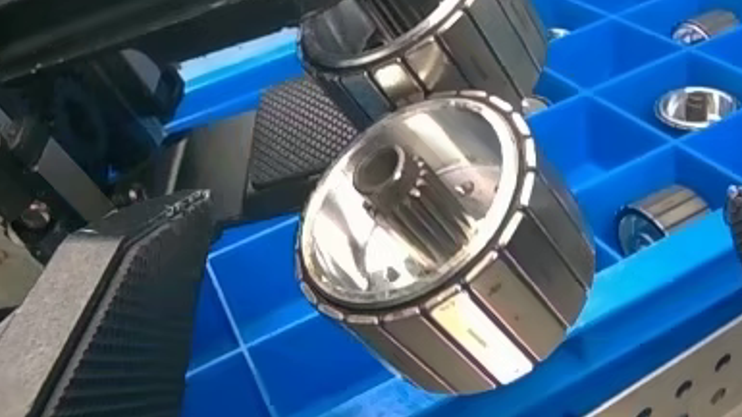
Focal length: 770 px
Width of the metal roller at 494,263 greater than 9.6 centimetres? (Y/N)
N
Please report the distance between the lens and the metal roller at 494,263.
9.2 centimetres
